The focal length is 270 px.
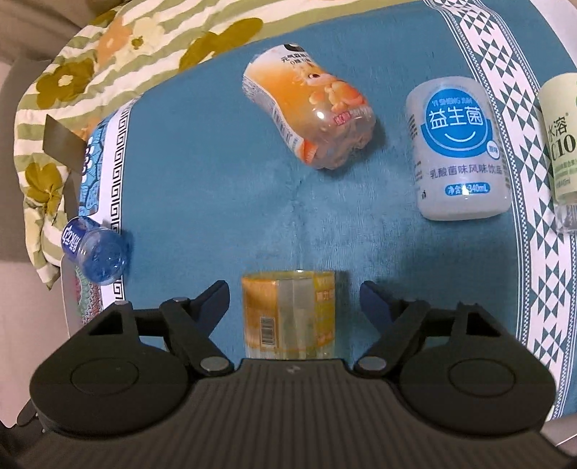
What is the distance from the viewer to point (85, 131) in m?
0.722

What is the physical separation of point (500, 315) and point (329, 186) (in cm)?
16.4

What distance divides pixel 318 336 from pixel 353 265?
0.211 ft

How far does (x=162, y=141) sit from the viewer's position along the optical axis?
268 millimetres

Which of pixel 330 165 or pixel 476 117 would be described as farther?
pixel 330 165

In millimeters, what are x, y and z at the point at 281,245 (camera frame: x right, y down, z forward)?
(-9, 18, 207)

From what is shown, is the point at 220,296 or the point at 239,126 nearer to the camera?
the point at 220,296

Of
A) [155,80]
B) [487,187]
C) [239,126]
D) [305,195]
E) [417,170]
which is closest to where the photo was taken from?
[487,187]

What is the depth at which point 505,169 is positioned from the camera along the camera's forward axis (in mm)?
108

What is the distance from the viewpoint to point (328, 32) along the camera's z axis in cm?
21.0

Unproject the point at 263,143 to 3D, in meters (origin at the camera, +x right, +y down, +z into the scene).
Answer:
(-0.024, -0.066, 0.220)

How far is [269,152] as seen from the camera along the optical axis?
217 mm

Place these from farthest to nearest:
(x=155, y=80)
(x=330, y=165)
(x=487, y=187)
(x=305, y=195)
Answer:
1. (x=155, y=80)
2. (x=305, y=195)
3. (x=330, y=165)
4. (x=487, y=187)

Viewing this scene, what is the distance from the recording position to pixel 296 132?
0.505 ft

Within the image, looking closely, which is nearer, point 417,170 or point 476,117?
point 476,117

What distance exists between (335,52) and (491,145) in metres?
0.162

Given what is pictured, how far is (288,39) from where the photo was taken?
226 mm

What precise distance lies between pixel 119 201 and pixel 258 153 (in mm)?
203

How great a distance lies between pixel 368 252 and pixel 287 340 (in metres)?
0.085

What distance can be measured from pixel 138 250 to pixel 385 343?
284 millimetres

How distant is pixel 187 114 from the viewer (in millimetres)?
258

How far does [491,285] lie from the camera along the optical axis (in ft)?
0.484

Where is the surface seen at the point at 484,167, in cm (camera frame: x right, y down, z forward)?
(9.6, -2.7, 10.7)
